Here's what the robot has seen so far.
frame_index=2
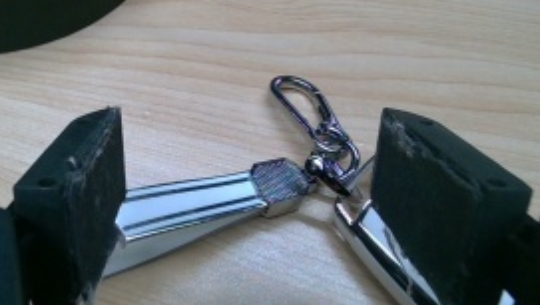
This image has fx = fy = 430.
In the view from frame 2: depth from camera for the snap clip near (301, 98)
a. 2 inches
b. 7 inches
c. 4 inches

b

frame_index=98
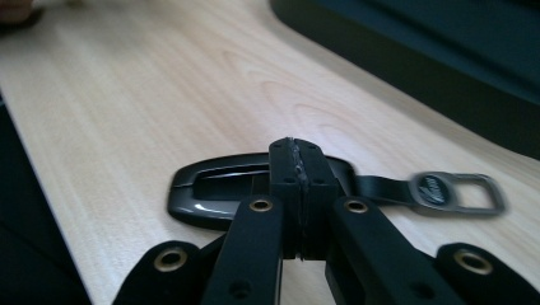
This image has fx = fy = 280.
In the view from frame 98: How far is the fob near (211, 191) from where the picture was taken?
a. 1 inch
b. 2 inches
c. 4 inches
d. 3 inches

c

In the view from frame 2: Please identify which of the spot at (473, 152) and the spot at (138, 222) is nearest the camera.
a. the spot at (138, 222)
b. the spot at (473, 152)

b

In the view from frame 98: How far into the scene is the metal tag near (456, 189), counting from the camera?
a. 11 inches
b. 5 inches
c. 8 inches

b

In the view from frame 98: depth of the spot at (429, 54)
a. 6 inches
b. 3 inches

a

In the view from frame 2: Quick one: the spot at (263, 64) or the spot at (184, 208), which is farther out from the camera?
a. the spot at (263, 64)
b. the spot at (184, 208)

a

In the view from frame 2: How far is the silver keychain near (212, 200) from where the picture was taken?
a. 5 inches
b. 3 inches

a

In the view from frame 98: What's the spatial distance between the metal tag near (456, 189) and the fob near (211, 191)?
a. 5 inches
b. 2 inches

a

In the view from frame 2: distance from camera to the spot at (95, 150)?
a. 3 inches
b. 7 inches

a

